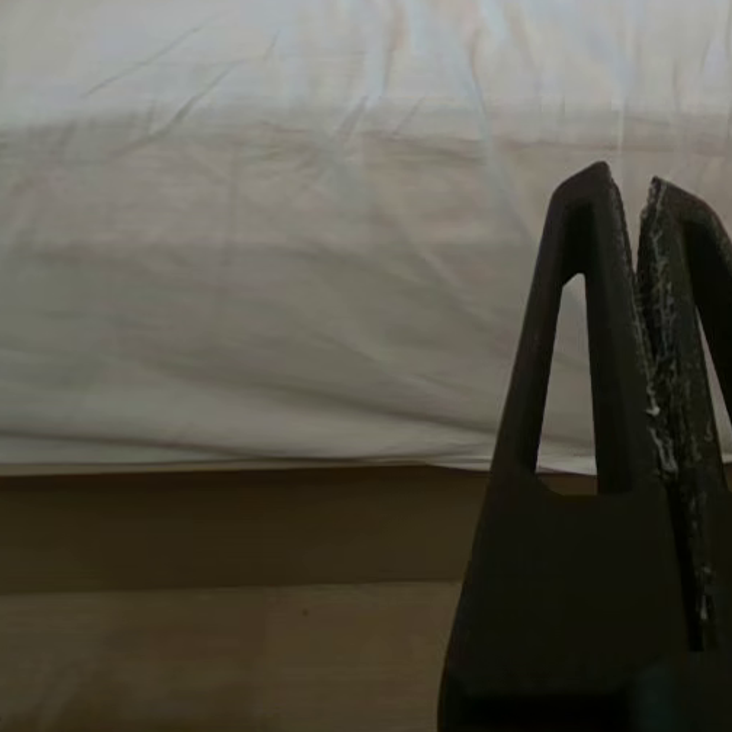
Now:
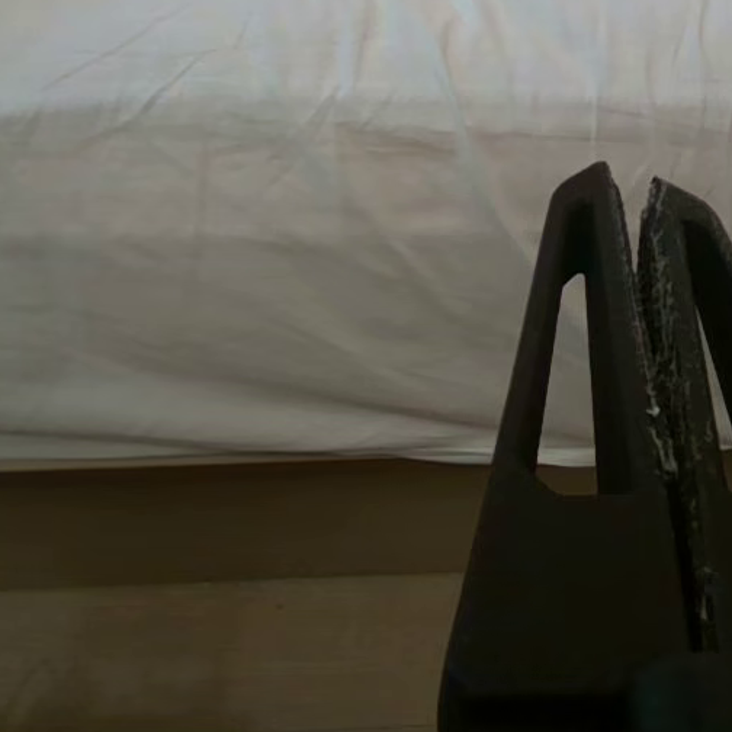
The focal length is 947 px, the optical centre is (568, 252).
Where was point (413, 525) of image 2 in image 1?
[438, 532]
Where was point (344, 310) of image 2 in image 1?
[372, 317]
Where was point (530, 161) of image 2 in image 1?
[556, 170]
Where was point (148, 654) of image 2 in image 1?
[176, 658]
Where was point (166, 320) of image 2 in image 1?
[196, 327]
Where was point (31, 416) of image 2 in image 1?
[64, 420]
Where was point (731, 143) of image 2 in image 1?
out of view
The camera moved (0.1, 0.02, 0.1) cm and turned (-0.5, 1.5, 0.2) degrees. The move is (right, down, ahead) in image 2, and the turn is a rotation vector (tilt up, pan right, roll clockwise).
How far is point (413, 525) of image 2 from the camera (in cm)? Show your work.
Same point in image 1: (438, 532)
Lens distortion: small
With the camera's turn undone = (438, 532) rotated by (0.5, -1.5, -0.2) degrees = (414, 525)
Disparity in x = 414 - 413 = 1 px, too small to triangulate
Depth ~ 64.6 cm
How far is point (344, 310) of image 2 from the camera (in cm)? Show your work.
Same point in image 1: (372, 317)
Lens distortion: small
With the camera's turn undone = (372, 317) rotated by (0.5, -1.5, -0.2) degrees = (346, 310)
Disparity in x = 346 - 344 = 2 px, too small to triangulate
Depth ~ 46.1 cm
